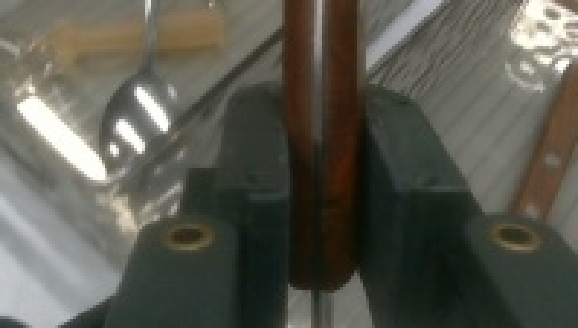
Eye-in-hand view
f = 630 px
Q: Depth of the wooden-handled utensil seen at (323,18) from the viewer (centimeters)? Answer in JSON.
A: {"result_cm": 7.6}
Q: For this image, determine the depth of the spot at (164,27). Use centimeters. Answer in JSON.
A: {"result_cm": 29.0}
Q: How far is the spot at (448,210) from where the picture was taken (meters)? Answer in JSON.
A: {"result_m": 0.071}
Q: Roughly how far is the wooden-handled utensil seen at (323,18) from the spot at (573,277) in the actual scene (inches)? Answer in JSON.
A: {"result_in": 1.5}
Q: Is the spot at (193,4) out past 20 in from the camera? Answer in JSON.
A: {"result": false}
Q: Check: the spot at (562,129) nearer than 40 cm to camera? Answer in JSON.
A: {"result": true}
